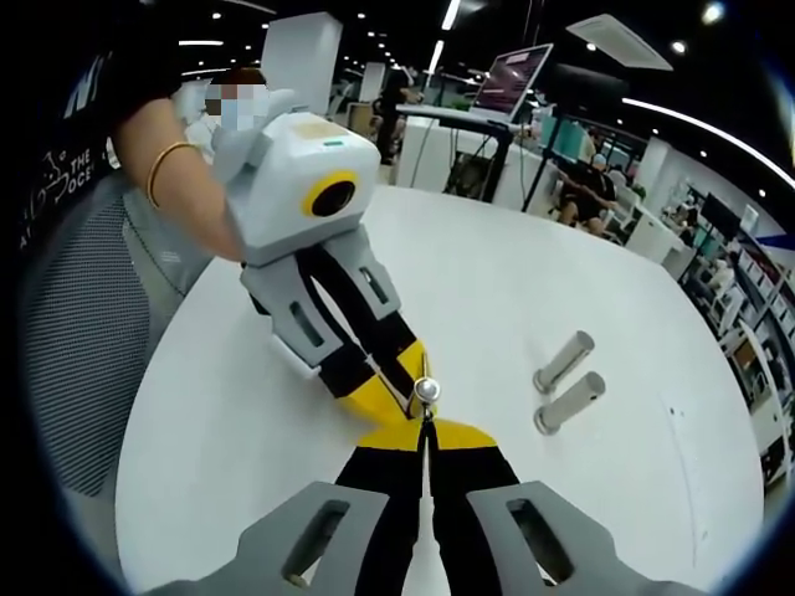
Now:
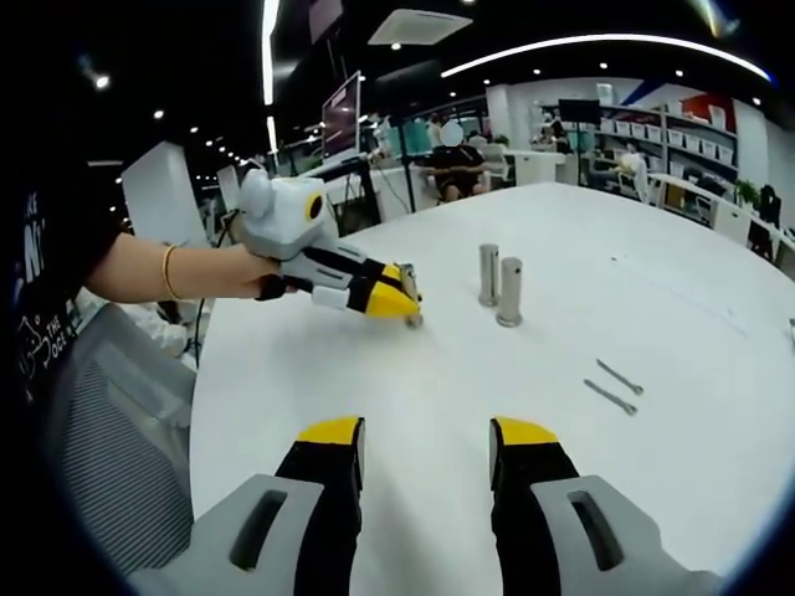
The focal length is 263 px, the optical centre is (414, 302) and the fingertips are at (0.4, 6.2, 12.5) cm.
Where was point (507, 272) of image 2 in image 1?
[583, 385]
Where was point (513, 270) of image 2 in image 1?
[591, 394]
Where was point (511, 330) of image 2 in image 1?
[540, 438]
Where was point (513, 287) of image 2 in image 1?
[576, 404]
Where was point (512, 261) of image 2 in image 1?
[597, 381]
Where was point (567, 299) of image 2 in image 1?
[609, 434]
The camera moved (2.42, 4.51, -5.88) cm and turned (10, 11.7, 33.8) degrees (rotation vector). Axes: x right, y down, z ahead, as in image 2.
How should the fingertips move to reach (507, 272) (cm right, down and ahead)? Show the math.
In image 1: (583, 385)
Lens distortion: large, but it has little effect on this depth
With the camera's turn undone = (583, 385) rotated by (-10, -11.7, -33.8) degrees = (550, 335)
Shift in y = 335 − 272 = 63 px
Pixels from centre = 335 − 302 = 33 px
Depth = (focal length × move down − pixels from centre × move ahead) ÷ shift = (263 × 4.51 − 33 × (-5.88)) ÷ 63 = (1186.13 − (-194.04)) ÷ 63 = 1380.17 ÷ 63 = 21.9 cm
Right of the camera ≈ 8.1 cm
Down from the camera ≈ -2.6 cm
Offset = (right, down, depth) − fingertips = (8.1, -2.6, 21.9) − (0.4, 6.2, 12.5) = (7.7, -8.8, 9.4) cm
Between the fingers? no
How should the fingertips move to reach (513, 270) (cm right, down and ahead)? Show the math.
In image 1: (591, 394)
Lens distortion: large, but it has little effect on this depth
With the camera's turn undone = (591, 394) rotated by (-10, -11.7, -33.8) degrees = (560, 338)
Shift in y = 338 − 270 = 68 px
Pixels from centre = 338 − 302 = 36 px
Depth = (focal length × move down − pixels from centre × move ahead) ÷ shift = (263 × 4.51 − 36 × (-5.88)) ÷ 68 = (1186.13 − (-211.68)) ÷ 68 = 1397.81 ÷ 68 = 20.6 cm
Right of the camera ≈ 8.2 cm
Down from the camera ≈ -2.7 cm
Offset = (right, down, depth) − fingertips = (8.2, -2.7, 20.6) − (0.4, 6.2, 12.5) = (7.8, -8.9, 8.1) cm
Between the fingers? no
